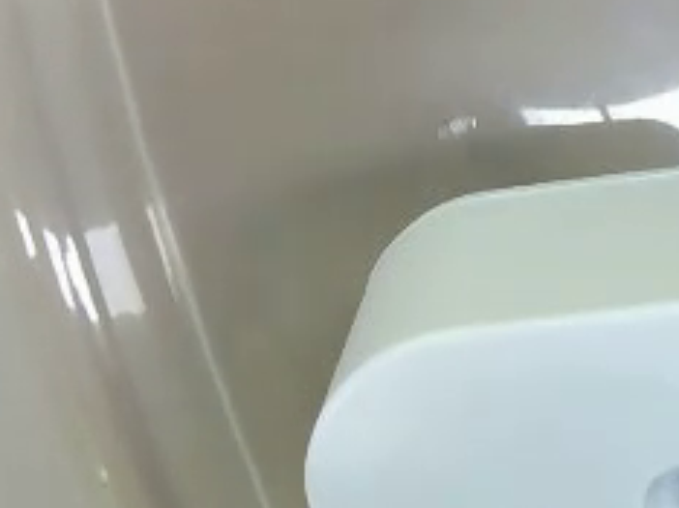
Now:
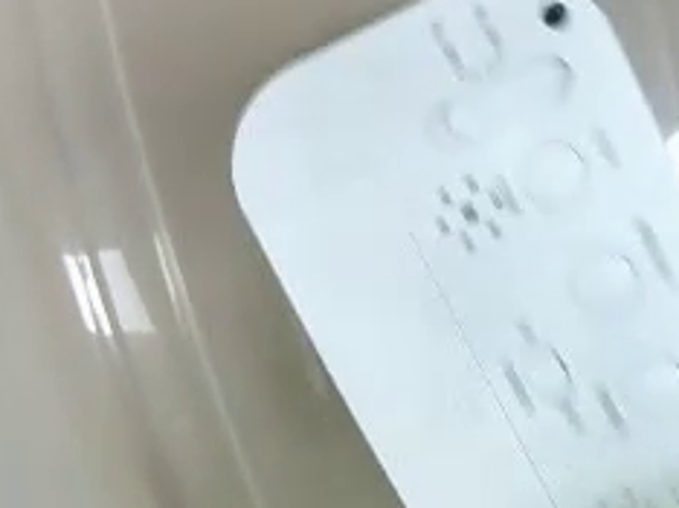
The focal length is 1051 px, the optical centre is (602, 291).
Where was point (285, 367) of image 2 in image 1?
hidden
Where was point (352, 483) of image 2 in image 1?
out of view
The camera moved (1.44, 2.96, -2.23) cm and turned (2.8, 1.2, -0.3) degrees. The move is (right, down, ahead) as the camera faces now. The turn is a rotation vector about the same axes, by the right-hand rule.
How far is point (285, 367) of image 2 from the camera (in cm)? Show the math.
In image 1: hidden, so can't triangulate
Estimated depth: about 22.6 cm
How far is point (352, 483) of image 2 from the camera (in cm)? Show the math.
In image 1: out of view, so can't triangulate
Estimated depth: about 23.3 cm
